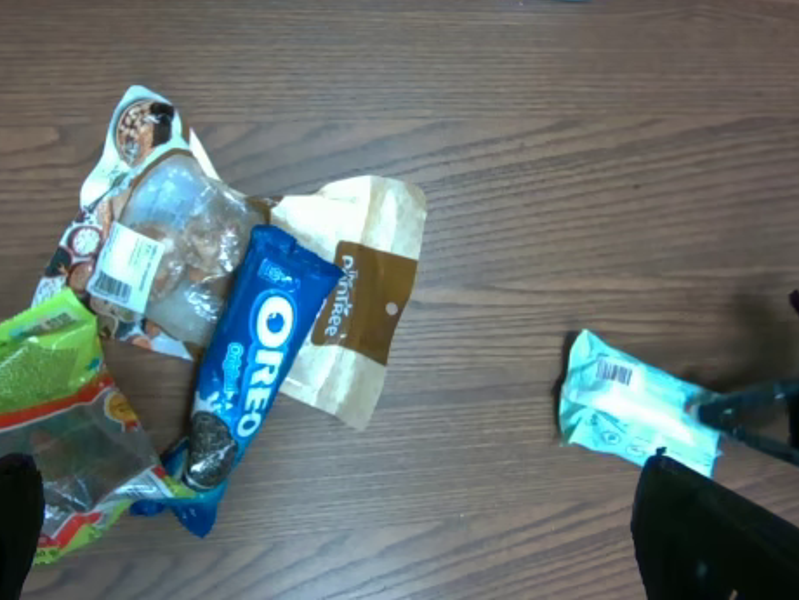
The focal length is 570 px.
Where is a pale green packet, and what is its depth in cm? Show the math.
Pixel: (627, 400)
Opposite edges: (564, 383), (710, 428)
Span in pixels = √((710 − 564)² + (428 − 383)²) = 153 px
True span ≈ 10.3 cm
Distance = focal length × true span ÷ span in pixels = 570 × 10.3 ÷ 153 = 38.4 cm
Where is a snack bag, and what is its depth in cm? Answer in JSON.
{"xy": [25, 399], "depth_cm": 31.0}
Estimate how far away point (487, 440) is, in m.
0.403
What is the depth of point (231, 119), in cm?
38.6
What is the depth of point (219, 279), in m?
0.334
